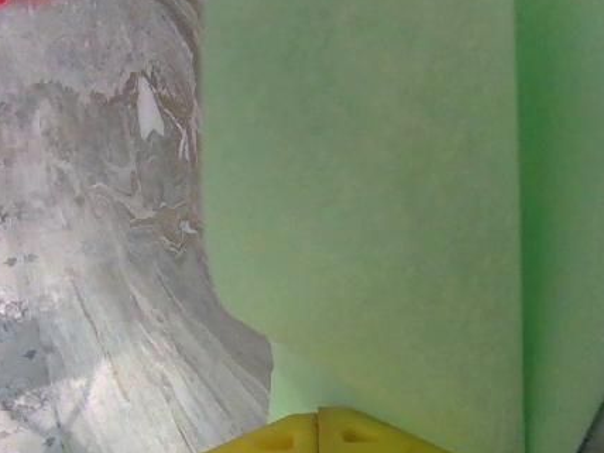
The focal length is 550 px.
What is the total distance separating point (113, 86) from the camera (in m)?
0.185

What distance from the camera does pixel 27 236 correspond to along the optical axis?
53.9 centimetres

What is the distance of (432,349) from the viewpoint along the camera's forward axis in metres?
0.072

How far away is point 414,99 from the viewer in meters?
0.066

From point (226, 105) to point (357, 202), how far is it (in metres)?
0.044

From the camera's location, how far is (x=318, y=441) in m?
0.079

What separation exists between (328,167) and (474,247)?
0.027 meters

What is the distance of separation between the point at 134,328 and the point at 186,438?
0.176 ft

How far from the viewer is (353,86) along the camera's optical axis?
2.94 inches

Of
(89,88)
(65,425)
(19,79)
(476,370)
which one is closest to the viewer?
(476,370)

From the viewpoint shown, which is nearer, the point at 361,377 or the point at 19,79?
the point at 361,377

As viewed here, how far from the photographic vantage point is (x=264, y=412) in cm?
12.9

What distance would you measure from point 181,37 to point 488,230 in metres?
0.094

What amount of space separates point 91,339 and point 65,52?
169mm

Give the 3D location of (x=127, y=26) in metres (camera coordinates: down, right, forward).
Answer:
(-0.058, -0.050, 0.160)

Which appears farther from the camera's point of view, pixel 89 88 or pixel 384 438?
pixel 89 88

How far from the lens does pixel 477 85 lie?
59 millimetres

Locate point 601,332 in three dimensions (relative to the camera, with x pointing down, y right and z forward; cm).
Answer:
(1.0, 3.0, 5.3)

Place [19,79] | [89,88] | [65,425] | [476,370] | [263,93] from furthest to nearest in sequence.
[65,425]
[19,79]
[89,88]
[263,93]
[476,370]

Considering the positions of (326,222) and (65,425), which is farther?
(65,425)

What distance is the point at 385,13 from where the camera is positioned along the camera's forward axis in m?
0.068

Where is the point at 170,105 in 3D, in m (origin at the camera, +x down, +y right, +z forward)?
(-0.031, -0.034, 0.143)

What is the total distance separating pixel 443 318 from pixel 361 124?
0.028 meters
